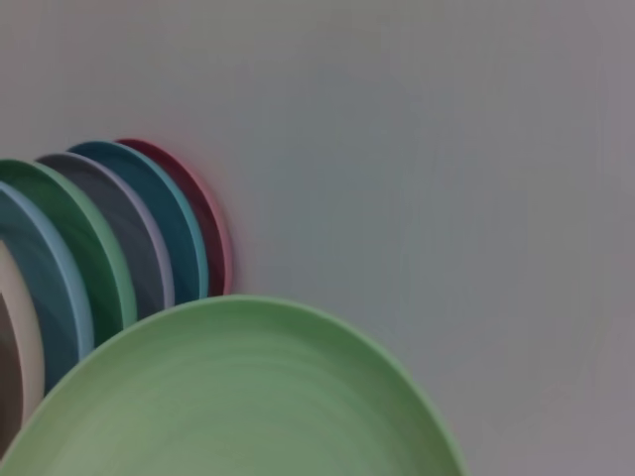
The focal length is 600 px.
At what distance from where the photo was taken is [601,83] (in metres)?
0.312

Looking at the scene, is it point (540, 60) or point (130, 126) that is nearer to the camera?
point (540, 60)

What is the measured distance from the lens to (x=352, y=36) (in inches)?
14.11

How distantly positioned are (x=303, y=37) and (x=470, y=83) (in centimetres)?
10.8

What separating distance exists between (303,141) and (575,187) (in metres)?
0.173

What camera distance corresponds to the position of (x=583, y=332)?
0.349 meters

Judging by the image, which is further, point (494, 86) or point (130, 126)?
point (130, 126)

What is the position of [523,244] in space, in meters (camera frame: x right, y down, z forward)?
(0.117, 0.003, 0.355)

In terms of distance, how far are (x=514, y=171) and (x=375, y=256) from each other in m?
0.106

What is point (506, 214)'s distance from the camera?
1.174ft

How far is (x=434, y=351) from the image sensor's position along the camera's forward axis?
401 millimetres

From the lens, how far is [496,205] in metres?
0.359

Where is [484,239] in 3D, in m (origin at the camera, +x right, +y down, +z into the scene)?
(0.097, 0.000, 0.365)

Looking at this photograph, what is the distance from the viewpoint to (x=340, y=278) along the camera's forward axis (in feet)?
1.391

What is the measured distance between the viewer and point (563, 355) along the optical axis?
35.9cm

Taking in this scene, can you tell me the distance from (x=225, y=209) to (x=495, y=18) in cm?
23.7

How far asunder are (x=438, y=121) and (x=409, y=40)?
0.049 metres

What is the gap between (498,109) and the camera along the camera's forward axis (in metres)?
0.340

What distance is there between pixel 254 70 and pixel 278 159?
6.1 cm

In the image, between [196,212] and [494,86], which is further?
[196,212]

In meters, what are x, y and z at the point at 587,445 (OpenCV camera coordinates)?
(0.159, 0.124, 0.365)
